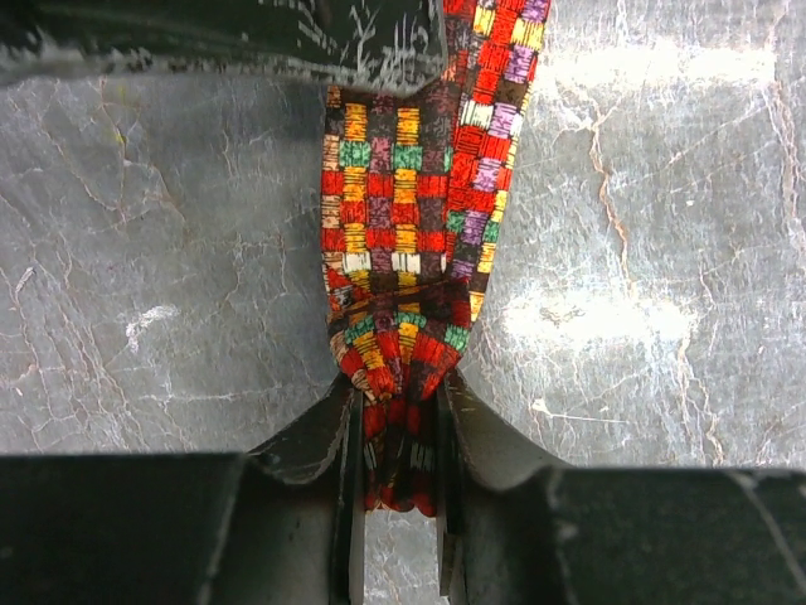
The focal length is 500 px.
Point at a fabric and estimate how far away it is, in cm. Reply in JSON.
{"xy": [416, 167], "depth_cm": 12.5}
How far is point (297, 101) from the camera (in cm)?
13.7
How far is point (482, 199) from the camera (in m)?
0.13
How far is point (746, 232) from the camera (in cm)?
13.8
